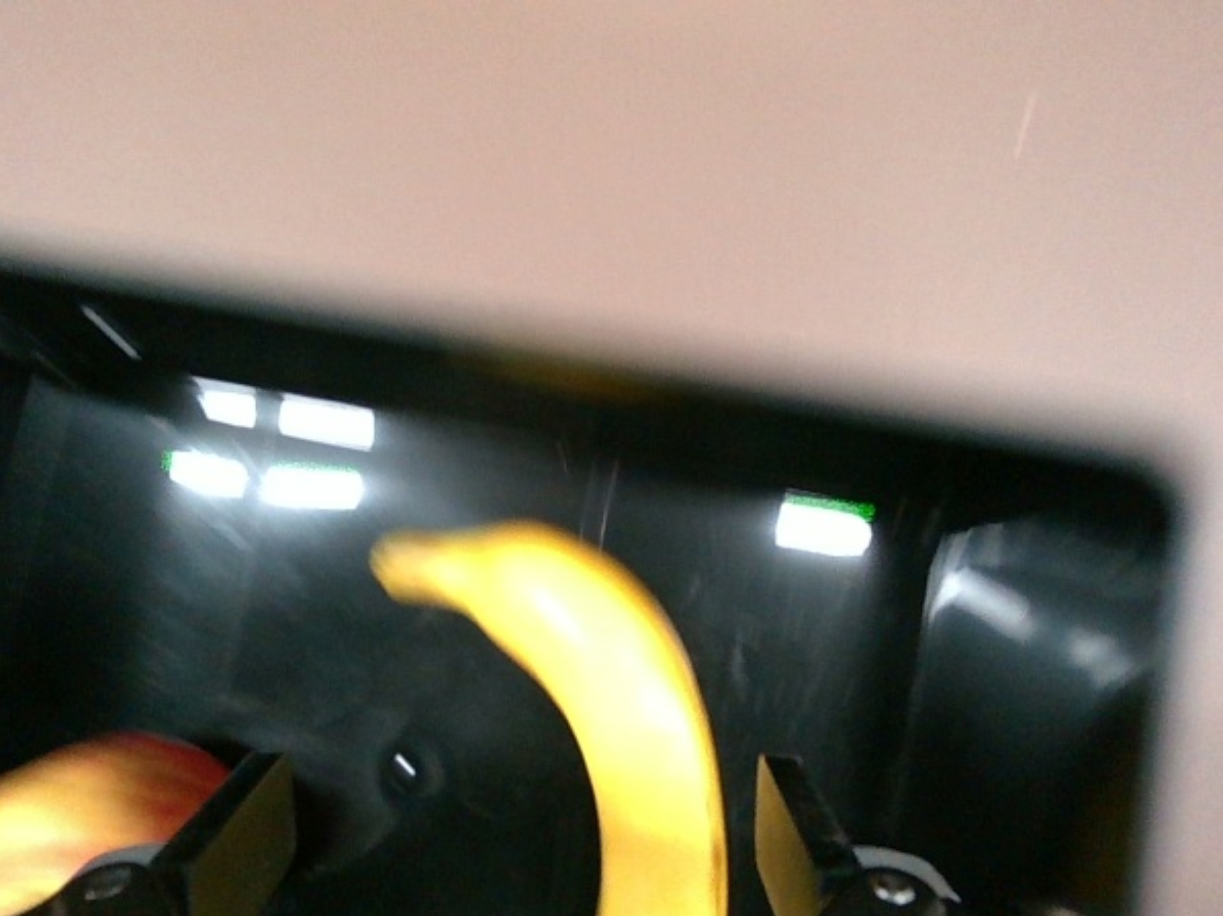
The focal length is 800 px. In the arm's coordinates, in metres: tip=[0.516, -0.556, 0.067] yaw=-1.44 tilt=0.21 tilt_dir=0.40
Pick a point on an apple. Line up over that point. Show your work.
Apple: pixel (111, 792)
Going straight down, the gripper lands at: (556, 733)
Offset right in the image ≈ -0.105 m
Offset up in the image ≈ -0.004 m
Image right, in the arm's axes = (cos(yaw), sin(yaw)) = (cos(-1.44), sin(-1.44)) = (0.130, -0.991)
Image up, in the arm's axes = (-sin(yaw), cos(yaw)) = (0.991, 0.130)
Move = offset right * image right + offset up * image up = -0.105 * (0.130, -0.991) + (-0.004) * (0.991, 0.130) = (-0.018, 0.104) m
New position = tip + move = (0.516, -0.556) + (-0.018, 0.104) = (0.498, -0.452) m
Length of the move = sqrt((-0.018)^2 + 0.104^2) = 0.106 m
Lined up before moving (within 0.02 m)? 0.106 >= 0.02, so no
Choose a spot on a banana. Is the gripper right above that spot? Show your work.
Banana: pixel (557, 604)
Going straight down, the gripper lands at: (556, 733)
Offset right in the image ≈ 0.007 m
Offset up in the image ≈ 0.040 m
Image right, in the arm's axes = (cos(yaw), sin(yaw)) = (cos(-1.44), sin(-1.44)) = (0.130, -0.991)
Image up, in the arm's axes = (-sin(yaw), cos(yaw)) = (0.991, 0.130)
Move = offset right * image right + offset up * image up = 0.007 * (0.130, -0.991) + 0.040 * (0.991, 0.130) = (0.041, -0.002) m
New position = tip + move = (0.516, -0.556) + (0.041, -0.002) = (0.557, -0.558) m
Length of the move = sqrt(0.041^2 + (-0.002)^2) = 0.041 m
Lined up (within 0.02 m)? 0.041 >= 0.02, so no
